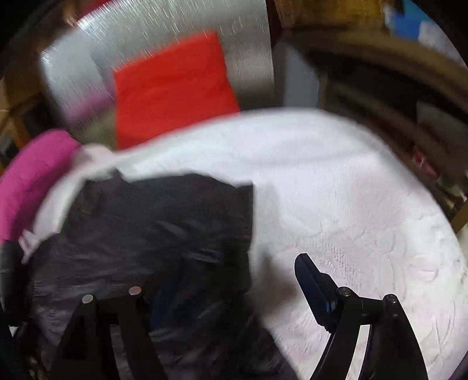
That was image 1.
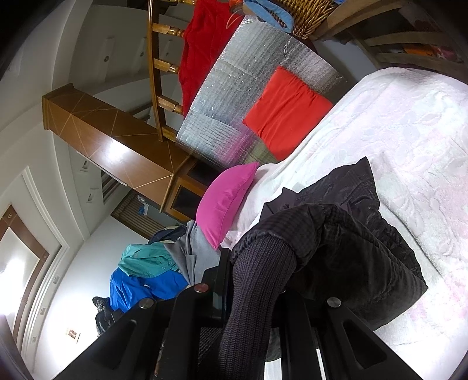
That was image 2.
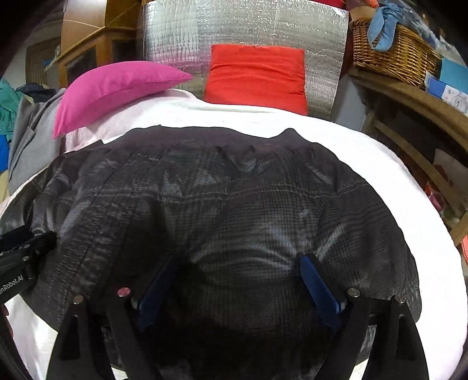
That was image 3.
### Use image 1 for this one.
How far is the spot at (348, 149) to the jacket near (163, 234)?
30.8 cm

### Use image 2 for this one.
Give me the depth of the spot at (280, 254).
7.7 cm

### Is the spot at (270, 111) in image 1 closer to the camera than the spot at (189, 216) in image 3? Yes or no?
No

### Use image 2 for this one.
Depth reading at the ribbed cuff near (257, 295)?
6.5 cm

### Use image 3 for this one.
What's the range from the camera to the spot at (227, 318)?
9.2 cm

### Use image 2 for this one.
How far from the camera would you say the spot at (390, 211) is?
20.4 cm

